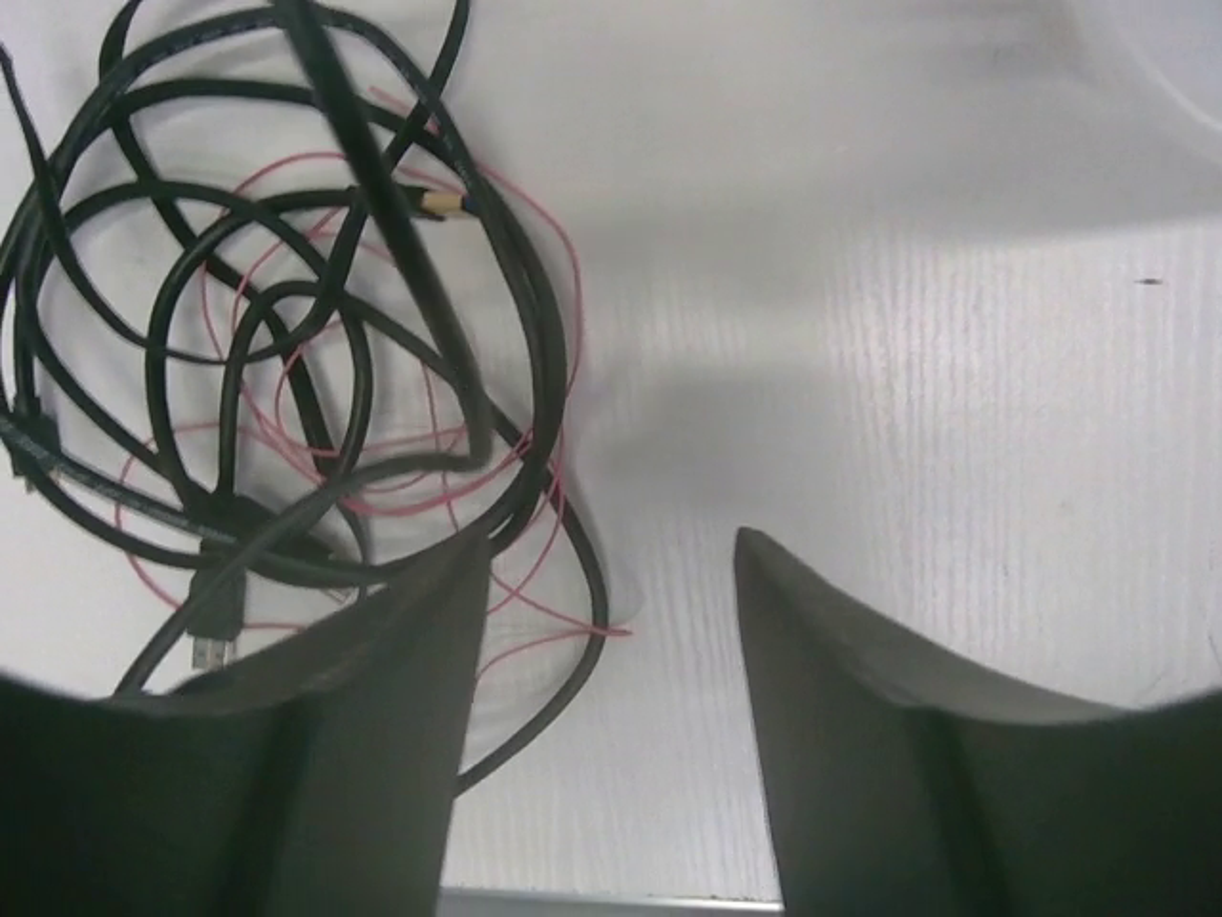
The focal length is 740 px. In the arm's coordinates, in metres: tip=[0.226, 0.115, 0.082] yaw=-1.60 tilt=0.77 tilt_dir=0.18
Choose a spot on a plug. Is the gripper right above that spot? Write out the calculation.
Plug: pixel (214, 631)
Where the gripper would land: (661, 482)
Error right in the image ≈ -0.154 m
Error up in the image ≈ -0.056 m
Image right, in the arm's axes = (cos(yaw), sin(yaw)) = (cos(-1.60), sin(-1.60)) = (-0.029, -1.000)
Image up, in the arm's axes = (-sin(yaw), cos(yaw)) = (1.000, -0.029)
Move = error right * image right + error up * image up = -0.154 * (-0.029, -1.000) + (-0.056) * (1.000, -0.029) = (-0.052, 0.156) m
Goal = tip + move = (0.226, 0.115) + (-0.052, 0.156) = (0.174, 0.271) m
Length of the move = sqrt((-0.052)^2 + 0.156^2) = 0.164 m
Lined up (within 0.02 m)? 0.164 >= 0.02, so no
